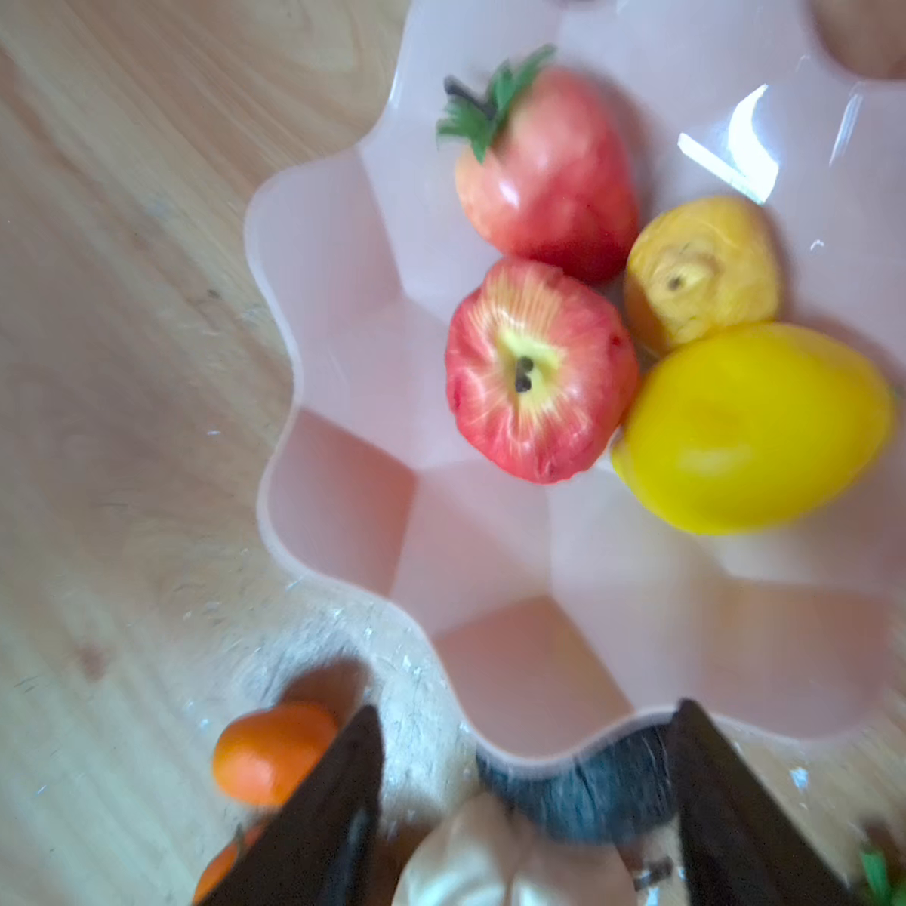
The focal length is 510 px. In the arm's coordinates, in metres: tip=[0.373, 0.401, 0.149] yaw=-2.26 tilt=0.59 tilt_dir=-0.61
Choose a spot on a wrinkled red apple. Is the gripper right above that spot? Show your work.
Wrinkled red apple: pixel (537, 353)
Going straight down, the gripper lands at: (546, 625)
Offset right in the picture: about -0.002 m
Offset up in the picture: about 0.083 m
Picture right, in the arm's axes = (cos(yaw), sin(yaw)) = (cos(-2.26), sin(-2.26)) = (-0.636, -0.772)
Picture up, in the arm's axes = (-sin(yaw), cos(yaw)) = (0.772, -0.636)
Move = offset right * picture right + offset up * picture up = -0.002 * (-0.636, -0.772) + 0.083 * (0.772, -0.636) = (0.065, -0.051) m
Goal = tip + move = (0.373, 0.401) + (0.065, -0.051) = (0.438, 0.350) m
Length of the move = sqrt(0.065^2 + (-0.051)^2) = 0.083 m
Lined up (within 0.02 m)? 0.083 >= 0.02, so no
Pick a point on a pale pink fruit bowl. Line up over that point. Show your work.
Pale pink fruit bowl: pixel (587, 614)
Going straight down, the gripper lands at: (546, 625)
Offset right in the picture: about 0.014 m
Offset up in the picture: about 0.003 m
Picture right, in the arm's axes = (cos(yaw), sin(yaw)) = (cos(-2.26), sin(-2.26)) = (-0.636, -0.772)
Picture up, in the arm's axes = (-sin(yaw), cos(yaw)) = (0.772, -0.636)
Move = offset right * picture right + offset up * picture up = 0.014 * (-0.636, -0.772) + 0.003 * (0.772, -0.636) = (-0.007, -0.013) m
Goal = tip + move = (0.373, 0.401) + (-0.007, -0.013) = (0.366, 0.388) m
Length of the move = sqrt((-0.007)^2 + (-0.013)^2) = 0.015 m
Lined up before the move (within 0.02 m)? 0.015 < 0.02, so yes
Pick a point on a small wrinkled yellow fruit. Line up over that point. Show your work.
Small wrinkled yellow fruit: pixel (704, 285)
Going straight down, the gripper lands at: (546, 625)
Offset right in the picture: about 0.052 m
Offset up in the picture: about 0.107 m
Picture right, in the arm's axes = (cos(yaw), sin(yaw)) = (cos(-2.26), sin(-2.26)) = (-0.636, -0.772)
Picture up, in the arm's axes = (-sin(yaw), cos(yaw)) = (0.772, -0.636)
Move = offset right * picture right + offset up * picture up = 0.052 * (-0.636, -0.772) + 0.107 * (0.772, -0.636) = (0.050, -0.108) m
Goal = tip + move = (0.373, 0.401) + (0.050, -0.108) = (0.423, 0.293) m
Length of the move = sqrt(0.050^2 + (-0.108)^2) = 0.119 m
Lined up before the move (within 0.02 m)? 0.119 >= 0.02, so no
